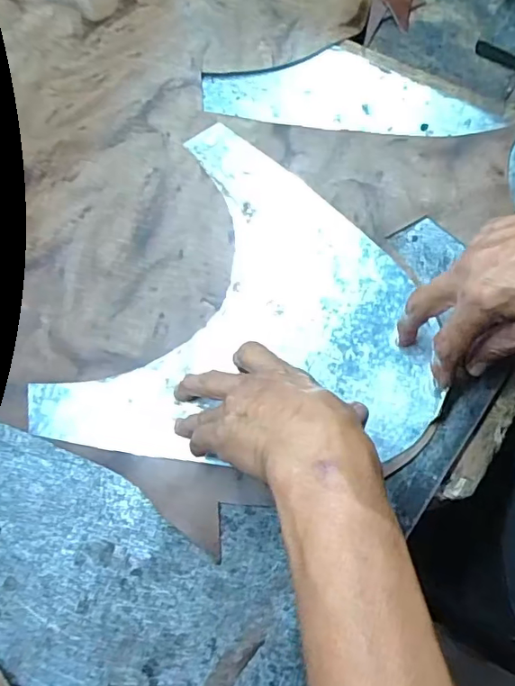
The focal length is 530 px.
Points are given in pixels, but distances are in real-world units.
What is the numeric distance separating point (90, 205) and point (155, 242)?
71 mm

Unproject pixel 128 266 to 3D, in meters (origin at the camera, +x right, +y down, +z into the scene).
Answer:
(-0.110, -0.065, 0.447)

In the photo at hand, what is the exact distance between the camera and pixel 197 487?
15.33 inches

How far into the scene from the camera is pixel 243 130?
18.98 inches

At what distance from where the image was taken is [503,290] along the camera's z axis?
30.4cm

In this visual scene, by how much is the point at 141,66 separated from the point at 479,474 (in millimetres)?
469

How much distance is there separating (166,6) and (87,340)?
1.118 ft

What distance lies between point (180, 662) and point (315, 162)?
406 mm

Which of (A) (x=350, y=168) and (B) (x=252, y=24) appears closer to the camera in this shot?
(A) (x=350, y=168)

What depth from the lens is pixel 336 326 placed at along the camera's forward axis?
16.51 inches

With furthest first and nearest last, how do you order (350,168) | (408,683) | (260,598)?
(350,168) > (260,598) > (408,683)

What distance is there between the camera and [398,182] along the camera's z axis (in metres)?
0.449

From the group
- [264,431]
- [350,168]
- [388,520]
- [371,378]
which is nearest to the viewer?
[388,520]

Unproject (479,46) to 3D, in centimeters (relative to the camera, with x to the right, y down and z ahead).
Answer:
(21.5, -28.7, 50.9)

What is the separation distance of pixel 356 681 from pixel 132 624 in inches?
8.90

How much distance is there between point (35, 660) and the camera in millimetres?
367

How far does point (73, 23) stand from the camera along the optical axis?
0.535 metres

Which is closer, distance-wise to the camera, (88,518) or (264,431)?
(264,431)

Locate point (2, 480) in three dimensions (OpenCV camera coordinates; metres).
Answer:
(-0.197, 0.106, 0.406)

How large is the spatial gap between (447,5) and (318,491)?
0.539 m

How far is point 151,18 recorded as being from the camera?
515 mm

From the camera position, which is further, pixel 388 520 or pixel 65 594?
pixel 65 594

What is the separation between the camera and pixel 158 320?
0.432 metres
